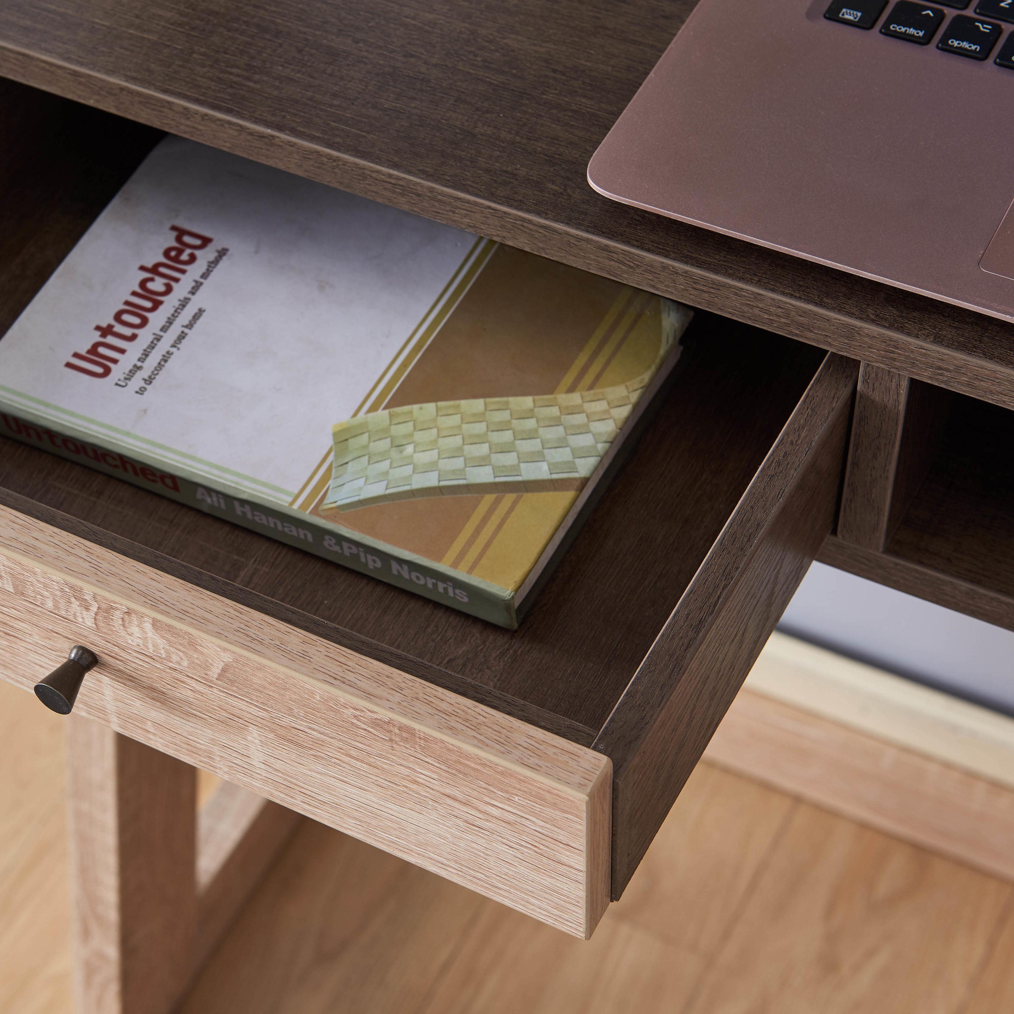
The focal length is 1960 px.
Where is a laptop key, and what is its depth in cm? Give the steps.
Pixel: (969, 37)
Edge pixels: (940, 38), (999, 37)
Size in the image = sqrt((999 - 940)**2 + (38 - 37)**2) = 59 px
True size ~ 1.8 cm
Distance = focal length * true size / size in the image = 1960 * 1.8 / 59 = 59.8 cm
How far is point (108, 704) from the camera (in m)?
0.61
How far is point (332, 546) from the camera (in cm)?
63.8
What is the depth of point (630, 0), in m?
0.62
